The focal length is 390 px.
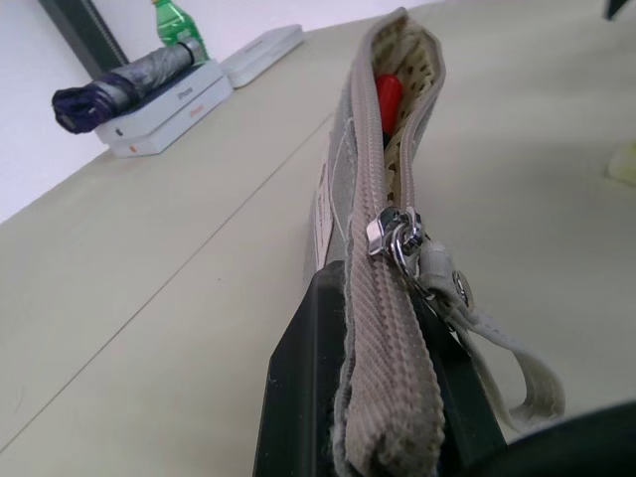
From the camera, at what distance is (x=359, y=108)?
10.8cm

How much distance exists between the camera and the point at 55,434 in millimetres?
206

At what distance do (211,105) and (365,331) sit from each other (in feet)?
1.88

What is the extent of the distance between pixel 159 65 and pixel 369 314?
0.59 m

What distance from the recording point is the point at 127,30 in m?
0.88

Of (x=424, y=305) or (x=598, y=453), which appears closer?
(x=598, y=453)

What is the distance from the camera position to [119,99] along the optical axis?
1.637 feet

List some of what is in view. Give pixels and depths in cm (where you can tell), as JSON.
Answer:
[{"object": "pale pull cord", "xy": [507, 348]}, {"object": "red marker", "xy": [388, 96], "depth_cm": 12.6}]

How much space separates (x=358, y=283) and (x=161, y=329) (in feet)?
0.68

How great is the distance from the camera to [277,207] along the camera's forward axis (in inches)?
11.88

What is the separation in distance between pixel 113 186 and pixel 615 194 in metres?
0.49

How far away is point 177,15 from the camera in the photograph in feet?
1.98

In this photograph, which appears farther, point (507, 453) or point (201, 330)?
point (201, 330)

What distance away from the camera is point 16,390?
24.5cm

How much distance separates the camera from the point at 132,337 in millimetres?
245

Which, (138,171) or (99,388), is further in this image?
(138,171)

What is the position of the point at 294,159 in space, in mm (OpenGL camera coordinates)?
(-20, 73, -352)

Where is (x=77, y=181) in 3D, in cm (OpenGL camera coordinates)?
(-33.8, 8.5, -54.7)
